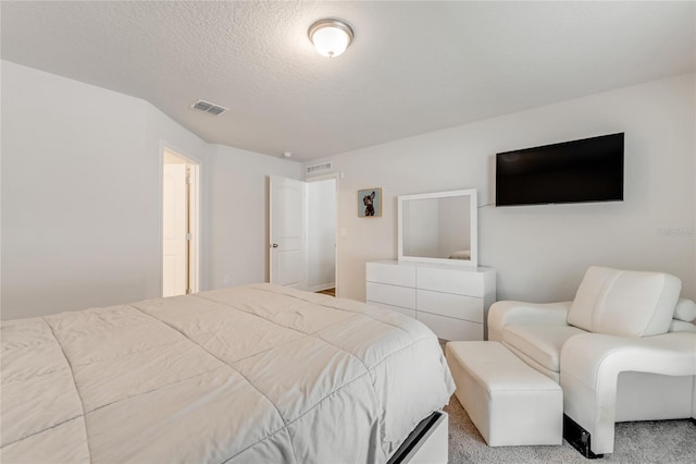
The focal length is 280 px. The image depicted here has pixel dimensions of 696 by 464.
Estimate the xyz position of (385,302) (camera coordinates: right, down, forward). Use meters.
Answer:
(0.47, 0.87, 3.51)

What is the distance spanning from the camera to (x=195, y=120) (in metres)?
3.11

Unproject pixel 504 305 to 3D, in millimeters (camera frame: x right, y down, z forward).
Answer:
(1278, 601, 2307)

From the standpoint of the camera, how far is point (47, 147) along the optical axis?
86.1 inches

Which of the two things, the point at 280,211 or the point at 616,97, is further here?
the point at 280,211

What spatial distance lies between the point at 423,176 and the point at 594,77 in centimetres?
179

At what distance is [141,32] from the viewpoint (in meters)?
1.72

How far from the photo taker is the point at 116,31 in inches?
67.5

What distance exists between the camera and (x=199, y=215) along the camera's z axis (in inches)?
147

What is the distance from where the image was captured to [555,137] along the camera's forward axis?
8.98 feet

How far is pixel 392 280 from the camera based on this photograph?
3441mm

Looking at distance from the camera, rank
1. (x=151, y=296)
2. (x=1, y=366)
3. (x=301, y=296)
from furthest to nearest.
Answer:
(x=151, y=296)
(x=301, y=296)
(x=1, y=366)

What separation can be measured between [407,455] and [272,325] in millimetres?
804

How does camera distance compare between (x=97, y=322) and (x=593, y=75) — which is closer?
(x=97, y=322)

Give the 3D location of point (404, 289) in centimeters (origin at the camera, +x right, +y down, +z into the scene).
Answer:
(66, 68, 334)

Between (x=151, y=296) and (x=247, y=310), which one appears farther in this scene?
(x=151, y=296)

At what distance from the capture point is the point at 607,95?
8.11ft

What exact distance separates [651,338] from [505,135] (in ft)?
7.06

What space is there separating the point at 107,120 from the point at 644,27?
13.0 ft

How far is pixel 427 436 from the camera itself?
4.23 ft

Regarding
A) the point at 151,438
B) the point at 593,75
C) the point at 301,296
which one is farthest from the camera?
the point at 593,75

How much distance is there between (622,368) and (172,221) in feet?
15.4

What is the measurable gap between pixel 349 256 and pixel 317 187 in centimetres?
194
